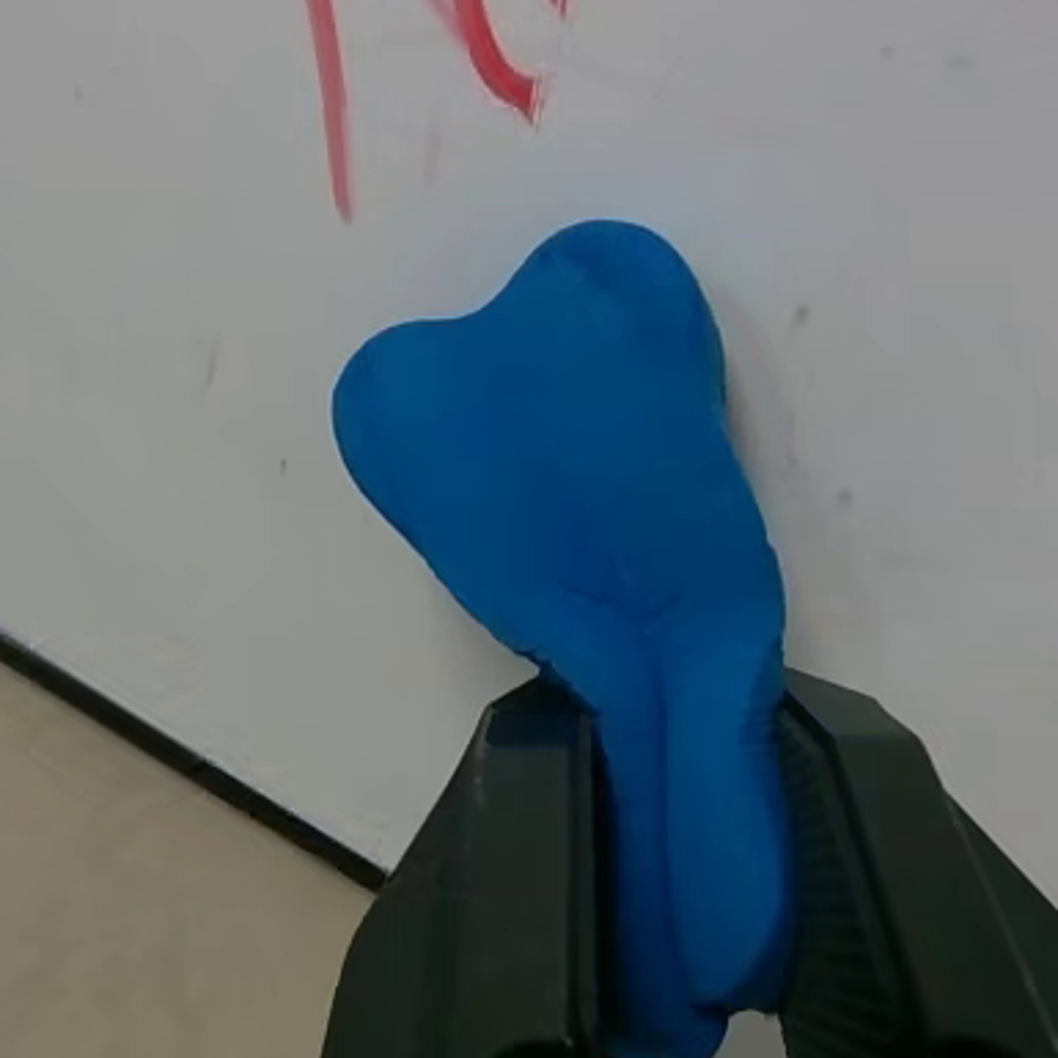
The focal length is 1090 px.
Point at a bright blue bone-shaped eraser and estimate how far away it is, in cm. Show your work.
Location: (537, 438)
Endpoints: (490, 303), (787, 959)
Size in pixels = √((787 − 490)² + (959 − 303)²) = 720 px
Physical size ≈ 6.1 cm
Distance from the camera = focal length × physical size ÷ size in pixels = 1090 × 6.1 ÷ 720 = 9.2 cm
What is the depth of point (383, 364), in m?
0.10
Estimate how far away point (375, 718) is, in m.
0.13
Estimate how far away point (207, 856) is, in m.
0.14
